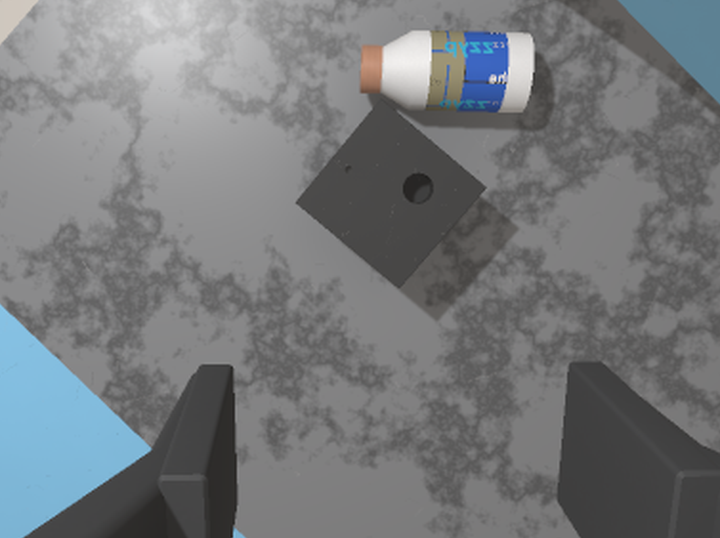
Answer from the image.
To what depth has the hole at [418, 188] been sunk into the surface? 1.8 cm
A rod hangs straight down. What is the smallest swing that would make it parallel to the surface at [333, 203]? 90 deg
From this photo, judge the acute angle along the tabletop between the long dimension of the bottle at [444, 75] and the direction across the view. 3 deg
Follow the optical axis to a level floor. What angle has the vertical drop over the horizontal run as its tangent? 83 deg
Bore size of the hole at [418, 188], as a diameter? 1.8 cm
